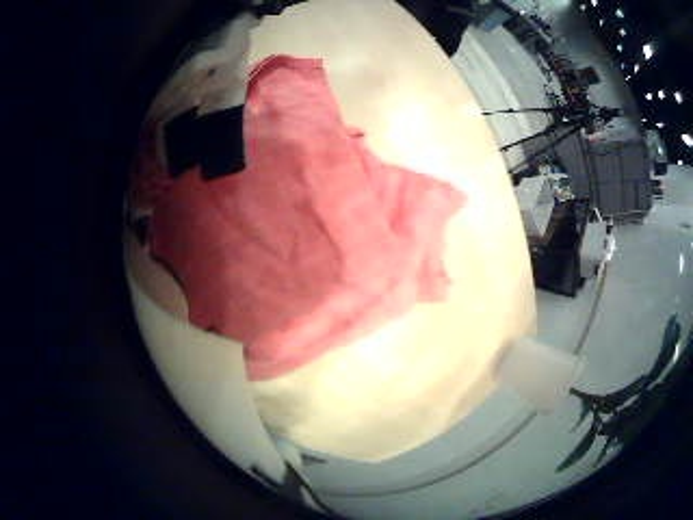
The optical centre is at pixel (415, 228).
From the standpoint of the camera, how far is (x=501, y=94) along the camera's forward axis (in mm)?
1423

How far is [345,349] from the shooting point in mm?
173

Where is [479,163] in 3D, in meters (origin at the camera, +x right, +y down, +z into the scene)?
(0.109, -0.112, 0.257)

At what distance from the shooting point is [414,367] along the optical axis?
8.62 inches

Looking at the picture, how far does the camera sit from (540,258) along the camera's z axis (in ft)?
3.54

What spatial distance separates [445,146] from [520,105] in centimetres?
264.6

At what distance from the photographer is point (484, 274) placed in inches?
10.65

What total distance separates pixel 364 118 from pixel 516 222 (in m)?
0.33

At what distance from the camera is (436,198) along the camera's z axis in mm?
180

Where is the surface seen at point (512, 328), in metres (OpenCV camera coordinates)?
(0.248, 0.255, 0.338)

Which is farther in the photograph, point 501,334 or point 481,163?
point 501,334

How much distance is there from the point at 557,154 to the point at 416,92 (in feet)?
6.57

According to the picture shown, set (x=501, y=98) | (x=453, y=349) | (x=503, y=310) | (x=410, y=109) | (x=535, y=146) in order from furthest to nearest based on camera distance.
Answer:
1. (x=535, y=146)
2. (x=501, y=98)
3. (x=503, y=310)
4. (x=453, y=349)
5. (x=410, y=109)

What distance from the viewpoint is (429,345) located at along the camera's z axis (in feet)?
0.75

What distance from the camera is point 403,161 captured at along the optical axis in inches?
7.81

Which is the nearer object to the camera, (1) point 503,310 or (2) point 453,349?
(2) point 453,349

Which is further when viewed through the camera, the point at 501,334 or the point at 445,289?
the point at 501,334

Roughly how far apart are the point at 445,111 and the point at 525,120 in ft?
7.67

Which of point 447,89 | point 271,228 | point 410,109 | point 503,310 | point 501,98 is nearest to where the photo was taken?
point 271,228

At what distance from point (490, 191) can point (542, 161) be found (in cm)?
174.2

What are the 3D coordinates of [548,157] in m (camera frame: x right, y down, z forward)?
(1.450, -0.782, 1.357)

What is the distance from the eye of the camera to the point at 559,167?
126.0 cm

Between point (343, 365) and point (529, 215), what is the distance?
1.21 metres
